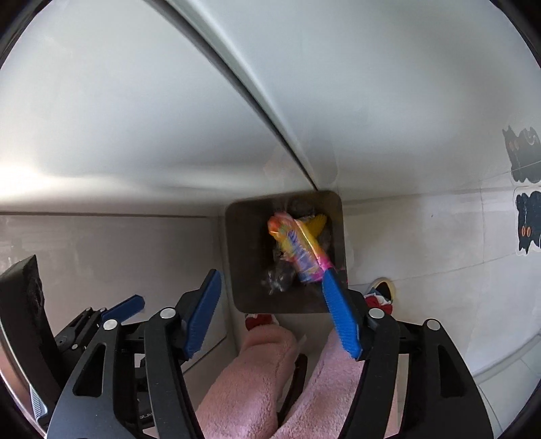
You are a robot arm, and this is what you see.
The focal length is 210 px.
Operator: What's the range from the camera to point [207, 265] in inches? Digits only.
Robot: 25.2
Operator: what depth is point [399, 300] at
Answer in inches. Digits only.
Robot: 22.5
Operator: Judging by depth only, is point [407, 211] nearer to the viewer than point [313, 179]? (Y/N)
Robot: N
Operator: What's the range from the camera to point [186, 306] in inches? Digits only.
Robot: 3.0
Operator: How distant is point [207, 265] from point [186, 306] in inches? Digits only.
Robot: 23.5
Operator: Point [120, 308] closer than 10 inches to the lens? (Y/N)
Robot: Y
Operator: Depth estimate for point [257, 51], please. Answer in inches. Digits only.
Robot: 2.0
